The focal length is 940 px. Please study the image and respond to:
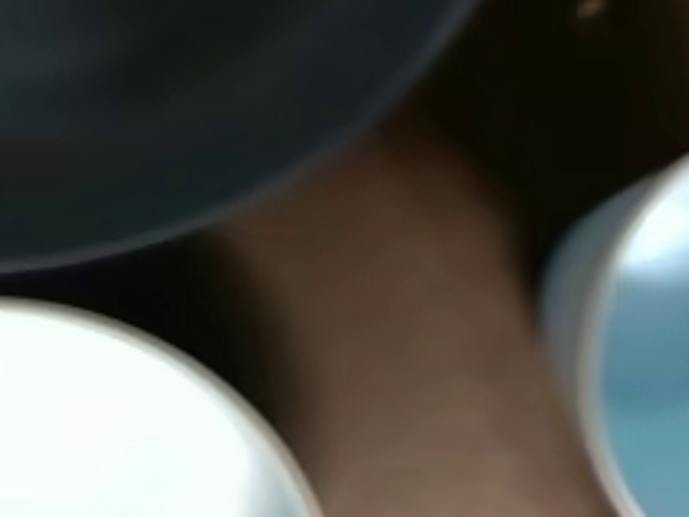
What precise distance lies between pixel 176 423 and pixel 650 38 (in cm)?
13.6

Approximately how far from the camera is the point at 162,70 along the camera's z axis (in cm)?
20.6

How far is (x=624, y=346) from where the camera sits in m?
0.209

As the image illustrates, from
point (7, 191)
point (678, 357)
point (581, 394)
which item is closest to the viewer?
point (581, 394)

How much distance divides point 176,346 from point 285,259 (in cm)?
3.0

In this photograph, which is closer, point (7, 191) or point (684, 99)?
point (7, 191)

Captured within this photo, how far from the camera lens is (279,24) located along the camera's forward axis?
8.00 inches

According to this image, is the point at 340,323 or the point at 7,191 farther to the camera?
the point at 340,323

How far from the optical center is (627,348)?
20.9 cm

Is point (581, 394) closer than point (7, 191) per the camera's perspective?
Yes

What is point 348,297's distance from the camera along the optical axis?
21.3 centimetres

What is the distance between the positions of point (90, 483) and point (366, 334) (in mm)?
65

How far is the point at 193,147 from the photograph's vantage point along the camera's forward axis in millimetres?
191

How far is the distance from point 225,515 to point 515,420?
67mm

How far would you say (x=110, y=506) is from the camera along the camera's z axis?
0.691 ft

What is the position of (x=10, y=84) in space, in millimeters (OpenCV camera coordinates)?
(-66, -35, 206)

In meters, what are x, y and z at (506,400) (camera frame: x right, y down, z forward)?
(0.038, 0.033, 0.214)

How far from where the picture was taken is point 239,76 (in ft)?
0.662

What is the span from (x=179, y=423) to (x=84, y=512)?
0.028 metres

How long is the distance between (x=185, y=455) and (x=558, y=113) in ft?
0.365

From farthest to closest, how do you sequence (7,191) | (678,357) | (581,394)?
1. (678,357)
2. (7,191)
3. (581,394)

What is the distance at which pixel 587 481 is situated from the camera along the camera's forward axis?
0.215 metres

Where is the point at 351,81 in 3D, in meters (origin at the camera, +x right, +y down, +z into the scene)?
(0.002, -0.033, 0.178)
